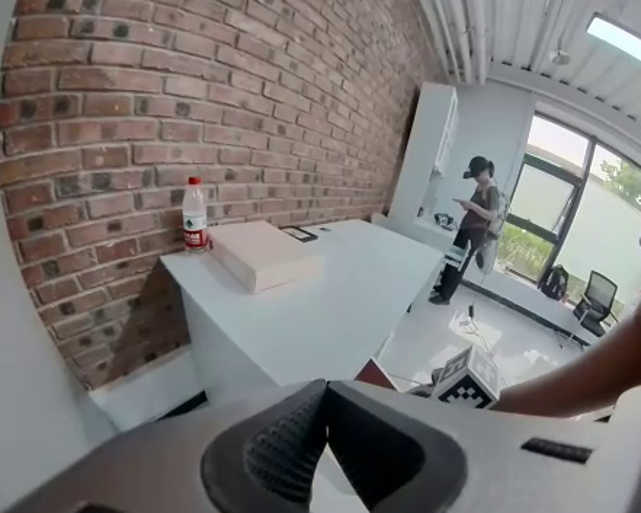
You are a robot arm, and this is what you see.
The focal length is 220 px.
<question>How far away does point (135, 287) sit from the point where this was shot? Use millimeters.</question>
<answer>543 mm</answer>
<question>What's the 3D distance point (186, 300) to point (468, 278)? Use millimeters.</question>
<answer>3268 mm</answer>
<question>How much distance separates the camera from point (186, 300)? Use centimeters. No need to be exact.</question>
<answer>56 cm</answer>
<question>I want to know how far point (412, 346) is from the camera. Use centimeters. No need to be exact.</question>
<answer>154 cm</answer>
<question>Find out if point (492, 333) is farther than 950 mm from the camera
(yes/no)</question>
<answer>yes</answer>
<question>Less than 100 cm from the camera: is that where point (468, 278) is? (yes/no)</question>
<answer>no</answer>
